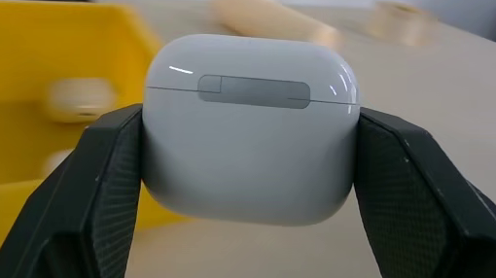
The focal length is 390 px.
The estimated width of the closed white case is 5.0 centimeters.
